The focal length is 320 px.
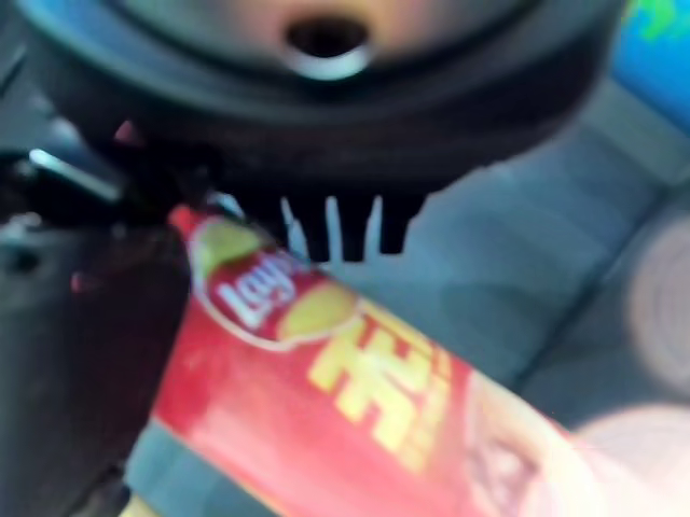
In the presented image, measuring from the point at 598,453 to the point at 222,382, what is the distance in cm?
10.8

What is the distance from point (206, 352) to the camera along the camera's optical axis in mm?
76

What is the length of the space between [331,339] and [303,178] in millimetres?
41

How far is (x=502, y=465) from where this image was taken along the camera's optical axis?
3.51 inches

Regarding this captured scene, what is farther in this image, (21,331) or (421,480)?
(421,480)

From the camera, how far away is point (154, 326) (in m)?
0.062

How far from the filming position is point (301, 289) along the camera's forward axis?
8.4cm

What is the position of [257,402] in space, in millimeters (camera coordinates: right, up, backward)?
(-20, -30, -73)

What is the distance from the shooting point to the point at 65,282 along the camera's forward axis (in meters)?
0.047

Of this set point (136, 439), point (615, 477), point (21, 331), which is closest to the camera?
point (21, 331)

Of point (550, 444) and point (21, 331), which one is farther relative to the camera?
point (550, 444)

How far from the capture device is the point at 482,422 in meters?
0.090

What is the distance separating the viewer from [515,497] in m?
0.087

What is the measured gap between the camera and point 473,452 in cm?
8.9

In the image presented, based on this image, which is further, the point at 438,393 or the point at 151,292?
the point at 438,393

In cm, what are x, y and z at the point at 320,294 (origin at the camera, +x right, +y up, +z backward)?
(-0.6, -0.7, -8.5)

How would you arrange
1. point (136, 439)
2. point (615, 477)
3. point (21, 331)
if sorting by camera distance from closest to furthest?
1. point (21, 331)
2. point (136, 439)
3. point (615, 477)

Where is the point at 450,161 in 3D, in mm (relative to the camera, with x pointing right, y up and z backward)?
(21, 21, -63)

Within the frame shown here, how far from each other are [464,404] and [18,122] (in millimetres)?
108

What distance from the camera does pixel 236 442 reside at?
7.3 centimetres

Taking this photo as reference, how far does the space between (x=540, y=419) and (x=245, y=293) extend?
9.5 cm

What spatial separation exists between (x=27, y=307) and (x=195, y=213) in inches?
1.81
